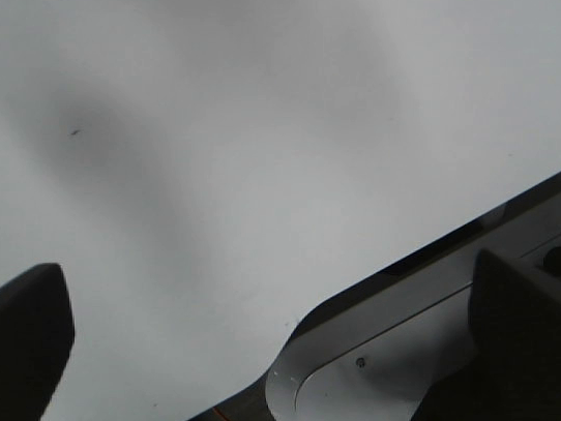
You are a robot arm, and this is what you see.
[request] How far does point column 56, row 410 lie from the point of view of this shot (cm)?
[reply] 24 cm
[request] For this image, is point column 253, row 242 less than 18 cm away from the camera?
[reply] No
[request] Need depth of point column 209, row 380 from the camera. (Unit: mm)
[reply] 253 mm
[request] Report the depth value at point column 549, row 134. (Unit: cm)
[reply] 25 cm
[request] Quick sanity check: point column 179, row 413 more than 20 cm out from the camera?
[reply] Yes
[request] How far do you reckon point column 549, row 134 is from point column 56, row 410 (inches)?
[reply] 11 in
